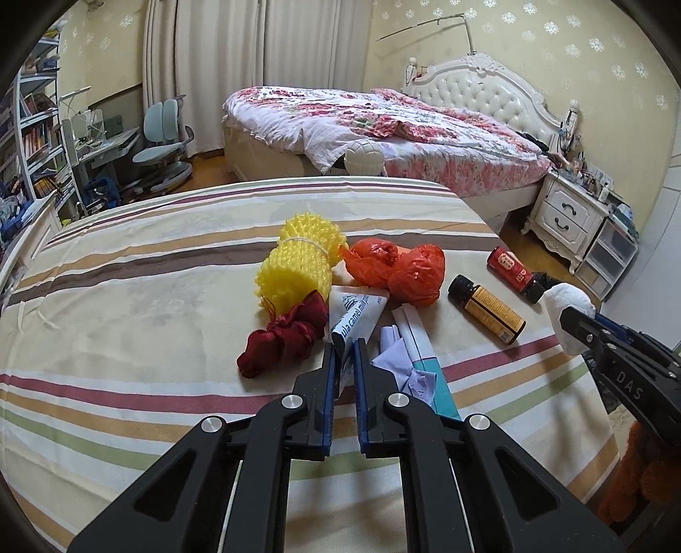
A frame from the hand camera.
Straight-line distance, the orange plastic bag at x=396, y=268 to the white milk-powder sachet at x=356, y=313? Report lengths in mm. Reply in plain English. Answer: I get 59 millimeters.
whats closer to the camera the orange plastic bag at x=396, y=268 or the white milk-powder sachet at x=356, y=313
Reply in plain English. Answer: The white milk-powder sachet is nearer the lens.
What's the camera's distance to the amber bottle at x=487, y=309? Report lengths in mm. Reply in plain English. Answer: About 182 millimeters from the camera.
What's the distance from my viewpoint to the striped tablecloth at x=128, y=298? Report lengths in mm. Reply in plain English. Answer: 179 millimeters from the camera.
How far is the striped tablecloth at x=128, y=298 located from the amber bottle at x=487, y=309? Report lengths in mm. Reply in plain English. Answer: 312 millimeters or so.
